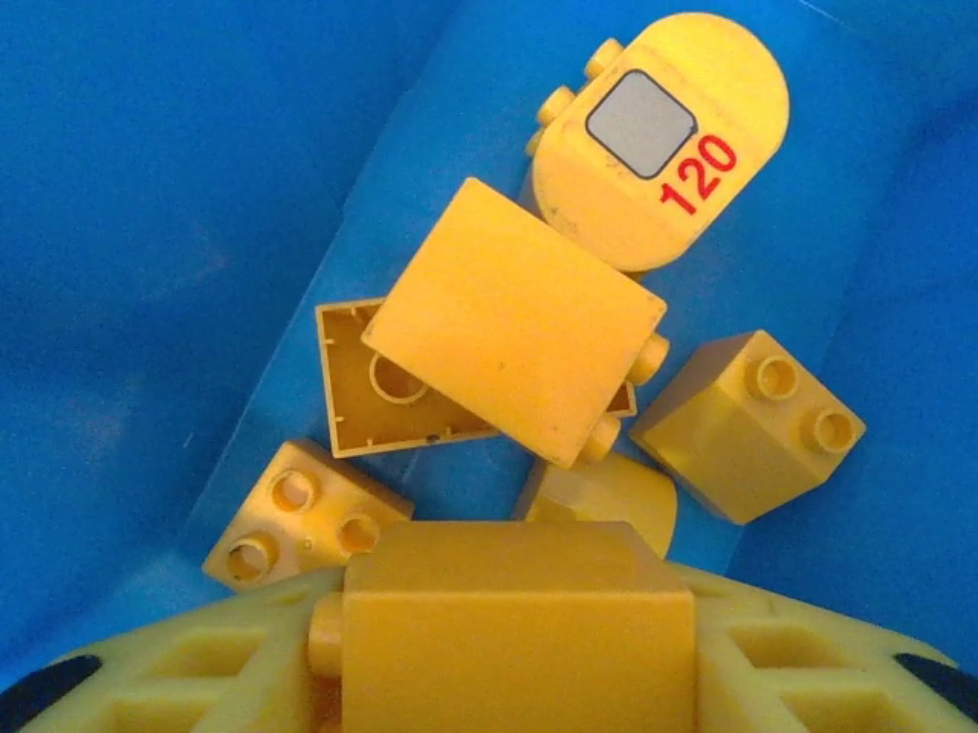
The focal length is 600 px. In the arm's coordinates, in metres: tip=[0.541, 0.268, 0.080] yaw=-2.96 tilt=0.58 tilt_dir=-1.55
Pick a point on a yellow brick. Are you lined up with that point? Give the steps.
Yellow brick: pixel (752, 431)
Where the gripper would land: (497, 593)
Gap right in the image ≈ 0.056 m
Gap up in the image ≈ 0.024 m
Image right, in the arm's axes = (cos(yaw), sin(yaw)) = (cos(-2.96), sin(-2.96)) = (-0.984, -0.181)
Image up, in the arm's axes = (-sin(yaw), cos(yaw)) = (0.181, -0.984)
Move = gap right * image right + gap up * image up = 0.056 * (-0.984, -0.181) + 0.024 * (0.181, -0.984) = (-0.051, -0.034) m
Goal = tip + move = (0.541, 0.268) + (-0.051, -0.034) = (0.490, 0.234) m
Distance to move = sqrt((-0.051)^2 + (-0.034)^2) = 0.061 m
Lined up (within 0.02 m)? 0.061 >= 0.02, so no
